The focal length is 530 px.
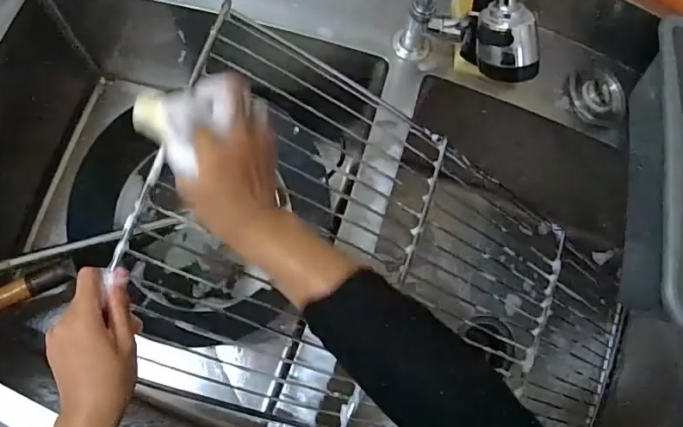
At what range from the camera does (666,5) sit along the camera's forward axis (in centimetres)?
52.4

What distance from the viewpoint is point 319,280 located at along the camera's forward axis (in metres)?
0.392

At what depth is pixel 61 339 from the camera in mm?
346

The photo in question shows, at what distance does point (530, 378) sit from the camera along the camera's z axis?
0.688 meters

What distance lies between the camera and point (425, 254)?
0.559 m

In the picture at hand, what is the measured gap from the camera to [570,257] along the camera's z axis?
0.757m

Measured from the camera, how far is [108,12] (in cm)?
77.5

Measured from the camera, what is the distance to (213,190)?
375 millimetres
